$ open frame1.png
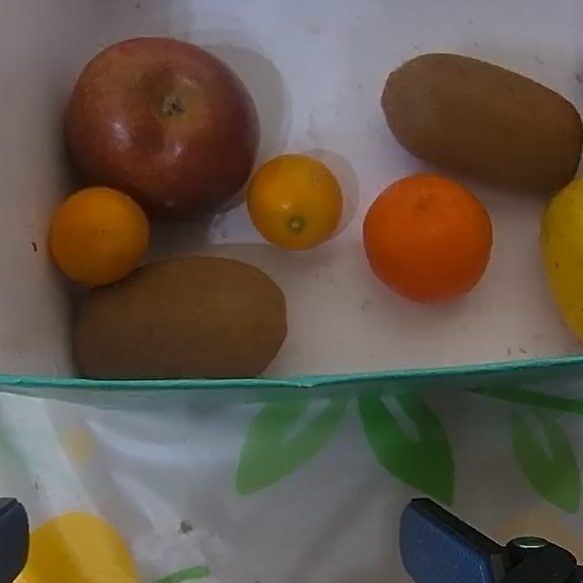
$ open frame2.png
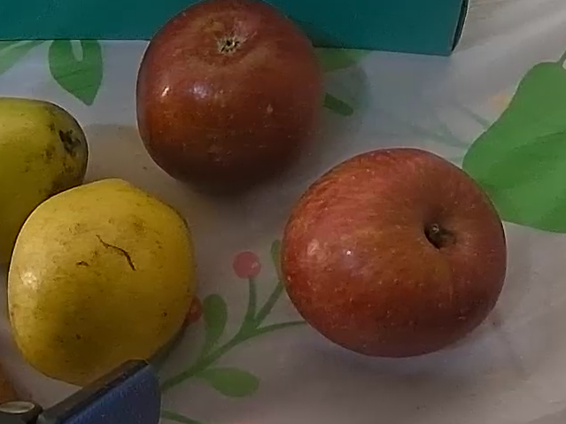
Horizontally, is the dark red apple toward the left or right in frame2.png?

Right

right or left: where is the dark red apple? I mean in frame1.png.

Left

